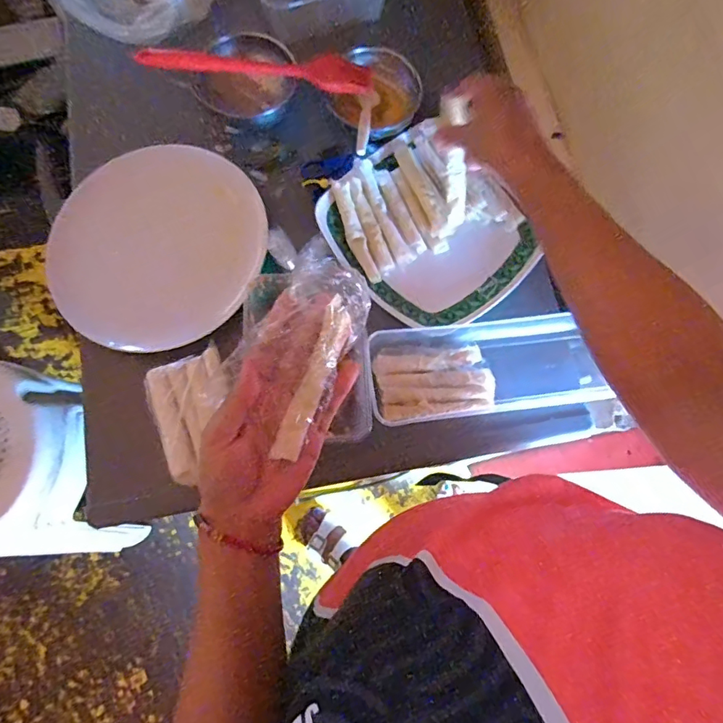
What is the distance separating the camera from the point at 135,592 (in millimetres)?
1216

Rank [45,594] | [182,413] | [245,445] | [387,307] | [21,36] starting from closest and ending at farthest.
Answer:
[245,445]
[182,413]
[387,307]
[45,594]
[21,36]

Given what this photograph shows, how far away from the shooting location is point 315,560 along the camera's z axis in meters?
1.215

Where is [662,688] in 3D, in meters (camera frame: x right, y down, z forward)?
(0.101, 0.110, 0.165)

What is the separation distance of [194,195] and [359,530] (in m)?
0.943

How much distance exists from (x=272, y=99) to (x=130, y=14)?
7.72 inches

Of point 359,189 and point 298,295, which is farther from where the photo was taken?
point 359,189

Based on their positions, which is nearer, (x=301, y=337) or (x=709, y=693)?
(x=709, y=693)

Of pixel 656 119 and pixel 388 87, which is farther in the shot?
pixel 388 87

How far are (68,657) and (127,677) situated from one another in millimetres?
148

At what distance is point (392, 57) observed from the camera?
0.567 metres

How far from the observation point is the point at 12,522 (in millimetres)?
785

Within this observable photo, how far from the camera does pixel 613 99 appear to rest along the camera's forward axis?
559mm

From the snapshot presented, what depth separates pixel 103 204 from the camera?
54.1cm

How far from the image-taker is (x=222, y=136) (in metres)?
0.585

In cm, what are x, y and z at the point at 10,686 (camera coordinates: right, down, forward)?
(-81.2, 75.2, 112.9)

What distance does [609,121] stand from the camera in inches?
22.49

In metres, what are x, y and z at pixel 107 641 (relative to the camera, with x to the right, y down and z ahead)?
(-0.611, 0.673, 1.173)

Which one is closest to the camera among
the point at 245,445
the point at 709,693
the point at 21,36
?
the point at 709,693

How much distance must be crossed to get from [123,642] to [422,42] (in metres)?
1.402

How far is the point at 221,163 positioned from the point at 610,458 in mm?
633

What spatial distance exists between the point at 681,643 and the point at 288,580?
1188 mm

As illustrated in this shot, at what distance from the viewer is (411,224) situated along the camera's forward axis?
55.9 centimetres
